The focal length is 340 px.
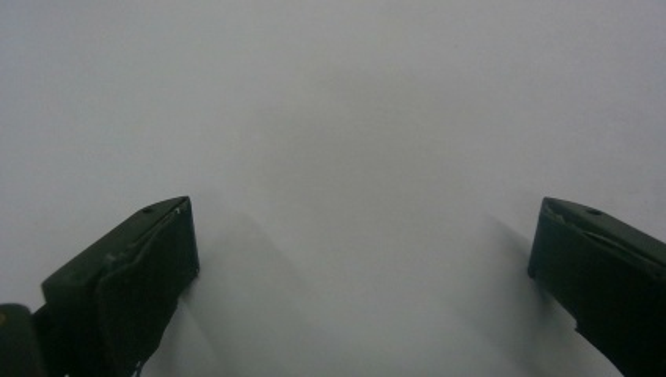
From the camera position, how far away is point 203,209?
0.10 metres

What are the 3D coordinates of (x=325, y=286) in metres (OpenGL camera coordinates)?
(-0.002, -0.029, -0.102)

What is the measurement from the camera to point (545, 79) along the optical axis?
13.1cm

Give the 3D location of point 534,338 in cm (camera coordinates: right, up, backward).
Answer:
(5.8, -4.3, -9.6)

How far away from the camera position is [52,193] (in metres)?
0.11

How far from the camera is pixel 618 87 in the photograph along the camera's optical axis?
130 mm

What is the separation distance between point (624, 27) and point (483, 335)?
14.3 centimetres

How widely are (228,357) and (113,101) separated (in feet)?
0.34

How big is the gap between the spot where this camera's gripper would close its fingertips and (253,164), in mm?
39

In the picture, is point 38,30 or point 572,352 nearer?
point 572,352

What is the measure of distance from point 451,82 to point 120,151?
0.12 meters

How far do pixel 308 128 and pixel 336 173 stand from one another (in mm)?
21

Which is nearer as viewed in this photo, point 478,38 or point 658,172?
point 658,172

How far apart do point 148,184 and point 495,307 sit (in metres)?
0.11

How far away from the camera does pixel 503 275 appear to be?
0.10 meters

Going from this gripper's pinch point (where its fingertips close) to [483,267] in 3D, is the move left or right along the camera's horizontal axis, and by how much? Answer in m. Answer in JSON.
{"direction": "right", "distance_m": 0.037}

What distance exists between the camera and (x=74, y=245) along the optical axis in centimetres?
10.6

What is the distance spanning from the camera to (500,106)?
126 millimetres

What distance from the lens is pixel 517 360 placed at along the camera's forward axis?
9.4cm

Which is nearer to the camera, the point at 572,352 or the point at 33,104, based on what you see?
the point at 572,352

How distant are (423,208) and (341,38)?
0.259 ft

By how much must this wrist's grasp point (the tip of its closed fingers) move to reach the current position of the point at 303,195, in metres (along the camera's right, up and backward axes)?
(-0.018, 0.004, 0.000)

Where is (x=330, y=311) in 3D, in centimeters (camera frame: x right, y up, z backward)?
(-0.1, -3.6, -9.9)

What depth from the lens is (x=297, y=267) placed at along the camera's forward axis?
104mm

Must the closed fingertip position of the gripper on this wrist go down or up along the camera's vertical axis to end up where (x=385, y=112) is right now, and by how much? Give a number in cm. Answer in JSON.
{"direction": "up", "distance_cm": 3.4}
